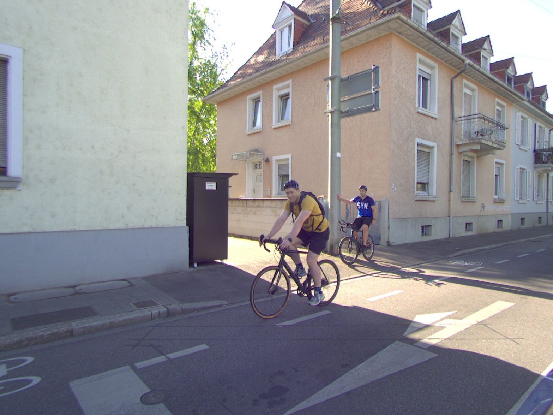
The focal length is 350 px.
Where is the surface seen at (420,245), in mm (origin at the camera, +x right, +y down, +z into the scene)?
(4914, 1243, 12038)

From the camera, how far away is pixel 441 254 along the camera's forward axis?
419 inches

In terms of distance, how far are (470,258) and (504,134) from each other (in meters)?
13.0

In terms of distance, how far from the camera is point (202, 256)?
747cm

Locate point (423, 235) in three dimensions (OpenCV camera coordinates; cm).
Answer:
(566, 103, 1358)

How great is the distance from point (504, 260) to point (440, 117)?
6.80m

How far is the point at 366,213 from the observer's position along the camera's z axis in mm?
9241

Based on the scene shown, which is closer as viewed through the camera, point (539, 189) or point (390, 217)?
point (390, 217)

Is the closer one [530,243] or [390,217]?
[390,217]

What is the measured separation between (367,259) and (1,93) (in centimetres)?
820

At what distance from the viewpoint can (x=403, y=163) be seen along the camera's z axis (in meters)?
12.7

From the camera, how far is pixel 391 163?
12.2 m

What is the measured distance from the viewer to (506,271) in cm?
821

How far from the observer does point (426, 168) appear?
46.3 feet

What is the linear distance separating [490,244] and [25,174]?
13787mm

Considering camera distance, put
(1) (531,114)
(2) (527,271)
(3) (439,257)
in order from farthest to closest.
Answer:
(1) (531,114), (3) (439,257), (2) (527,271)

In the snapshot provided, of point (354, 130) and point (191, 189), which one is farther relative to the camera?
point (354, 130)

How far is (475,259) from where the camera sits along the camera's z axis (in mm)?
9782

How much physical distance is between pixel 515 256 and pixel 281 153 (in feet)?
32.5

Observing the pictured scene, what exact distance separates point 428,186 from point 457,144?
289cm

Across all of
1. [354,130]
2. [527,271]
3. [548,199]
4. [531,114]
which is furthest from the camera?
[548,199]

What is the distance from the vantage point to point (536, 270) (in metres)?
8.31

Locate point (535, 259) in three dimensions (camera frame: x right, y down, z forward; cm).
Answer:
(726, 140, 989)
